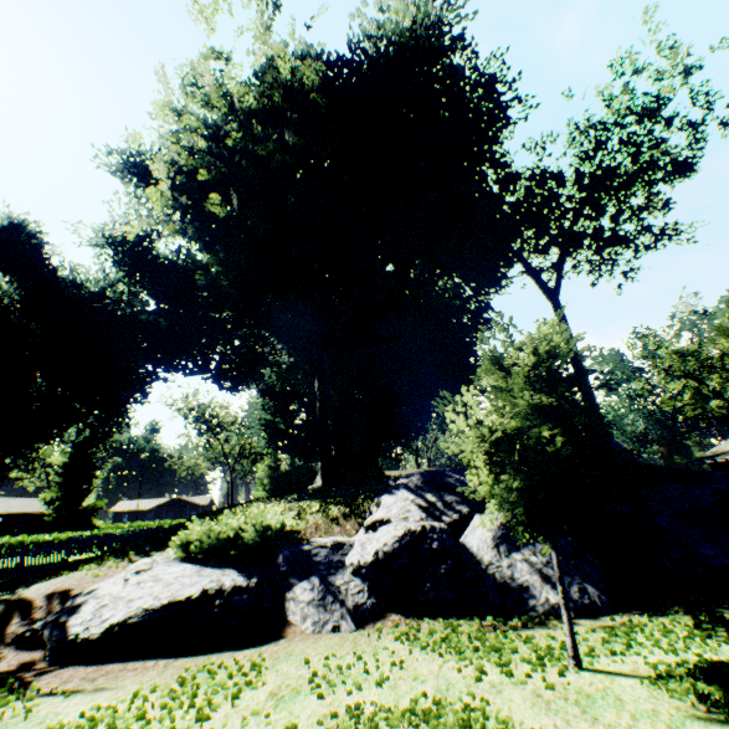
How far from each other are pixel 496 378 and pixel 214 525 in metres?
7.99

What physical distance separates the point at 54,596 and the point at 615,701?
10485mm

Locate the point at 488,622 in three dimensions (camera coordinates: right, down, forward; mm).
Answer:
(2314, 4833, 7459)

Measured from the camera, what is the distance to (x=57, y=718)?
15.8 feet

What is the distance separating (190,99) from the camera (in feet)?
76.8

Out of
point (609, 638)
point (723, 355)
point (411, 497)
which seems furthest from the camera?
point (723, 355)

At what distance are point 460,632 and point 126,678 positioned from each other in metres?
5.31

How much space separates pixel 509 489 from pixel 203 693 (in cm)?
492

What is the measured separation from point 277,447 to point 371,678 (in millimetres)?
34071

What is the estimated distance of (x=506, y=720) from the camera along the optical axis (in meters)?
4.13

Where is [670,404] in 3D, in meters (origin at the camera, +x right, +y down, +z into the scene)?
(38.59, 5.08, 51.06)

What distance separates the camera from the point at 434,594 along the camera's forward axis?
26.5 ft

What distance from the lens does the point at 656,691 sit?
4.68 metres

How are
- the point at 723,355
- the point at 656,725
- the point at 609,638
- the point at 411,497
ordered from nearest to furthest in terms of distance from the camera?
the point at 656,725 → the point at 609,638 → the point at 411,497 → the point at 723,355

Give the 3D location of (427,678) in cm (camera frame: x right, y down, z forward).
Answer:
(84, 421, 532)

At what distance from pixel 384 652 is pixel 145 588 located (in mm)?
4932

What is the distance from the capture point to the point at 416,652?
6233 millimetres

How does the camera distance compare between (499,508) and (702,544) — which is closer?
(499,508)

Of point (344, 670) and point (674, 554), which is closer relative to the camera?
point (344, 670)

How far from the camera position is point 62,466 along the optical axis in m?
57.1

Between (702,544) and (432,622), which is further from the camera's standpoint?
(702,544)

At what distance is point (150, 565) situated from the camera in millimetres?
8680

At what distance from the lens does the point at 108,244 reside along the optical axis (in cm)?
2748
